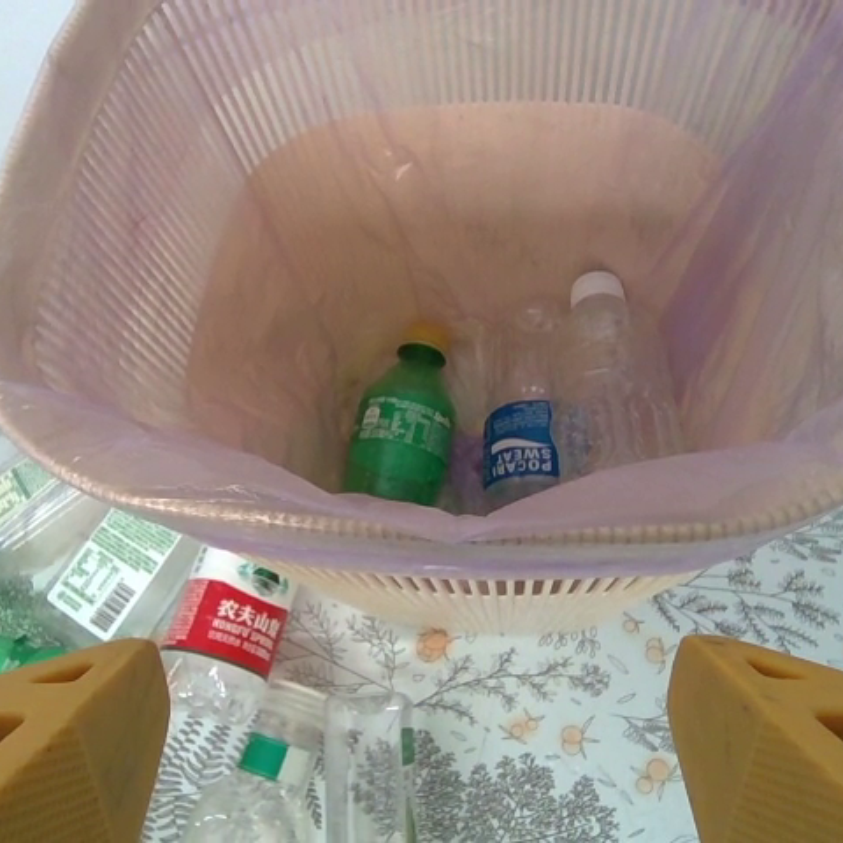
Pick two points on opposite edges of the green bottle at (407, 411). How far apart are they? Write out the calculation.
Actual size ≈ 5.8 cm
Edges: (360, 403), (454, 419)
Size in pixels = √((454 - 360)² + (419 - 403)²) = 95 px
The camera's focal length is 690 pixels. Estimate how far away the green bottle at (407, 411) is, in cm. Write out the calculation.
Distance = focal length × actual size / size in pixels = 690 × 5.8 / 95 = 42.1 cm
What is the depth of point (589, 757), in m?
0.380
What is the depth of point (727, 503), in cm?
13.1
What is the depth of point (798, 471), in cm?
13.4
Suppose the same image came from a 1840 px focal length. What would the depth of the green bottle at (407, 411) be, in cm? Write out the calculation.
Distance = focal length × actual size / size in pixels = 1840 × 5.8 / 95 = 112.3 cm
